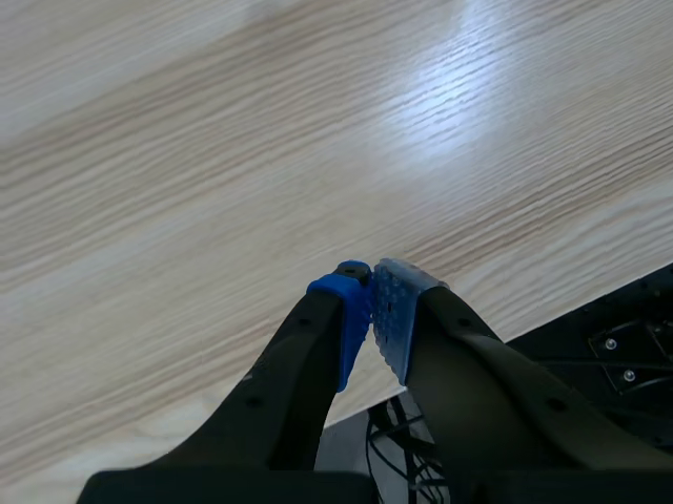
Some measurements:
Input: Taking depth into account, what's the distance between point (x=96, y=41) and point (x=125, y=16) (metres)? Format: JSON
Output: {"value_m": 0.021}
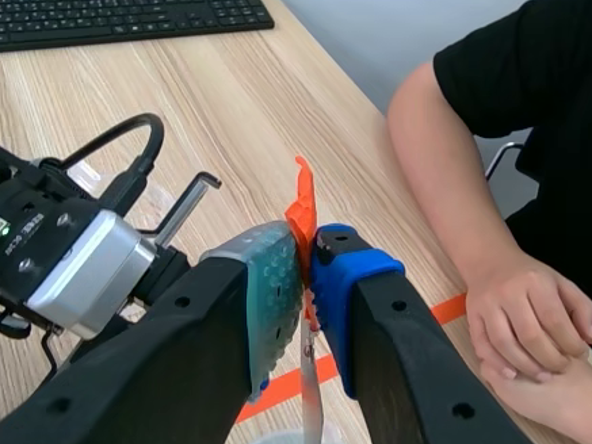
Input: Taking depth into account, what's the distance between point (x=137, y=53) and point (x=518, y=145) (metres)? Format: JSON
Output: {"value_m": 0.570}
